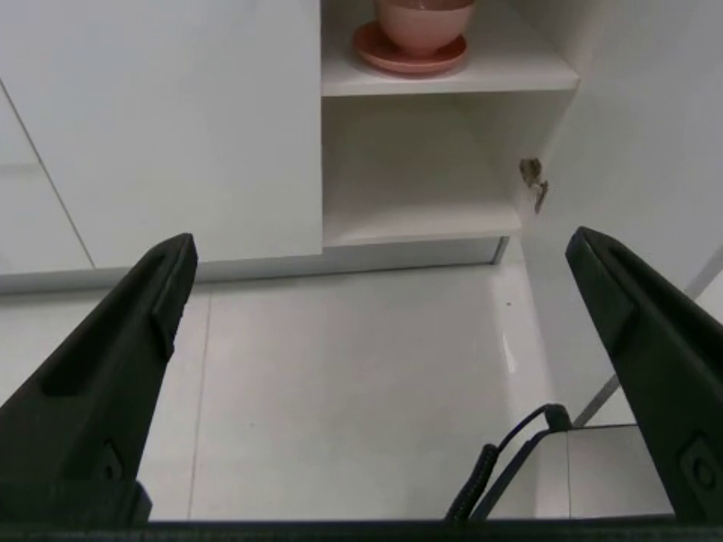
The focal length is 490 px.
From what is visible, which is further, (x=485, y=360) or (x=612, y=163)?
(x=485, y=360)

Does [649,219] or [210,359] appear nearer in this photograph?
[649,219]

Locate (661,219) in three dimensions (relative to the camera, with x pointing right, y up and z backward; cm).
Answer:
(36.8, 6.3, -59.8)

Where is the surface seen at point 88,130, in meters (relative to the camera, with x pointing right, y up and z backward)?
(-0.354, 0.182, -0.623)

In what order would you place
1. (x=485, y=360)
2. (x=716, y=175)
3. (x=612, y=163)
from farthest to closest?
(x=485, y=360)
(x=612, y=163)
(x=716, y=175)

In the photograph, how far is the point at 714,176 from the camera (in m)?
0.527

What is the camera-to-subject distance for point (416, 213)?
0.897m

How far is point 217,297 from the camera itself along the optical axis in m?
0.886

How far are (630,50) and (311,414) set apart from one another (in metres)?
0.663

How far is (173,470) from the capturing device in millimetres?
690

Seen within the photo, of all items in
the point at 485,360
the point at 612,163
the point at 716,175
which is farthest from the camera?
the point at 485,360

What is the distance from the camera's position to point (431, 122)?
1060 millimetres

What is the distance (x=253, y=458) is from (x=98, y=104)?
1.719 ft

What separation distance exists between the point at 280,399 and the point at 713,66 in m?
0.696

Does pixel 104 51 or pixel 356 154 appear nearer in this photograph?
pixel 104 51

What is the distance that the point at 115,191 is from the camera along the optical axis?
0.694 m

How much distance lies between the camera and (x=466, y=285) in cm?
93.1

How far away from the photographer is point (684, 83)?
543 millimetres

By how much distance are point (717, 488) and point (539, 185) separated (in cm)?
79.3

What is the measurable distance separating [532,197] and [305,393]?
1.666 feet

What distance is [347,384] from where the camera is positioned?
2.592 feet

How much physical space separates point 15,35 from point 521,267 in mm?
864

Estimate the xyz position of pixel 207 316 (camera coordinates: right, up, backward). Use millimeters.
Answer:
(-273, -83, -857)
